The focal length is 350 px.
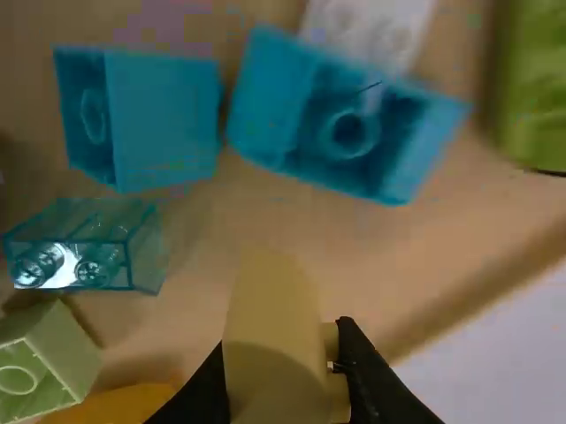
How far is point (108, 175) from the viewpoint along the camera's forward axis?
0.088 meters

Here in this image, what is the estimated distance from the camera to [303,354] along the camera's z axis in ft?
0.216

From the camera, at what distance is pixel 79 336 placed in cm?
12.5

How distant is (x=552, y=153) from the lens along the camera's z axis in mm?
95

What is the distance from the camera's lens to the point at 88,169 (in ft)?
0.304

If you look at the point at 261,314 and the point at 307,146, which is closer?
the point at 261,314

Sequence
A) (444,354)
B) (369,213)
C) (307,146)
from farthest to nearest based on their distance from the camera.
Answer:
(444,354)
(369,213)
(307,146)

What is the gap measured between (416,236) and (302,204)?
45mm

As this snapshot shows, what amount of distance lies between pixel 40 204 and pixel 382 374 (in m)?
0.117

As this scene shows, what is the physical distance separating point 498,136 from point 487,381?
0.397 ft

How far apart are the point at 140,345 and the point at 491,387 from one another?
16.3 centimetres

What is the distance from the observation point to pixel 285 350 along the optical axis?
65 millimetres

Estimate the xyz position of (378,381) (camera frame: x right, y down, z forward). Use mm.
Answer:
(16, 31, 63)

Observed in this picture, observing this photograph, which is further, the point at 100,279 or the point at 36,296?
the point at 36,296

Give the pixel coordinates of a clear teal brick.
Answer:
(84,243)

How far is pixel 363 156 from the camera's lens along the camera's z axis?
3.81 inches

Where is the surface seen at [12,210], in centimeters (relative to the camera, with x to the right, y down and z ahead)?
(-9.3, -0.2, 11.4)

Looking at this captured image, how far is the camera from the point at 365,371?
6.6cm

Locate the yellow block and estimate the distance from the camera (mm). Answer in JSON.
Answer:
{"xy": [274, 328], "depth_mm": 69}
